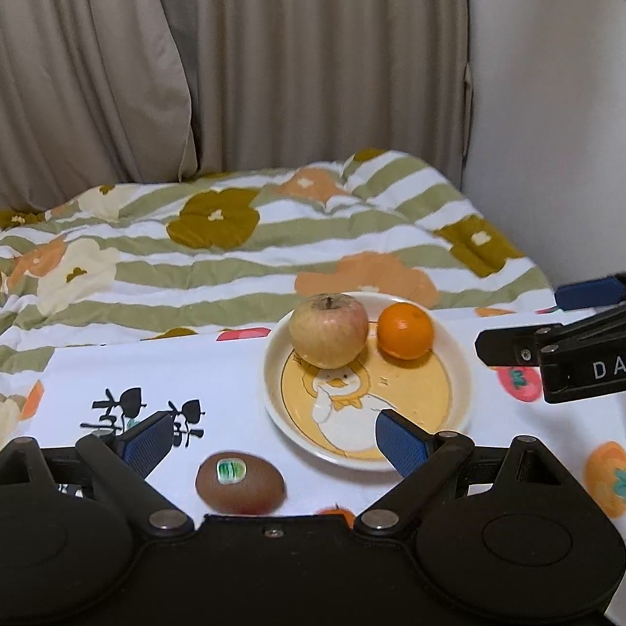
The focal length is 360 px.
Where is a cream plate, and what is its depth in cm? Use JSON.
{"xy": [430, 390], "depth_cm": 31.2}
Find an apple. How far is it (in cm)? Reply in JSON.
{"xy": [328, 324], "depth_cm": 30.1}
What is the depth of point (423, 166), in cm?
94.3
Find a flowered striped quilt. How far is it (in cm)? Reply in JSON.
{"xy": [120, 264], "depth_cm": 80.9}
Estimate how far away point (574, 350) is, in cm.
9.2
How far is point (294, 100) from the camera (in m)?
1.07
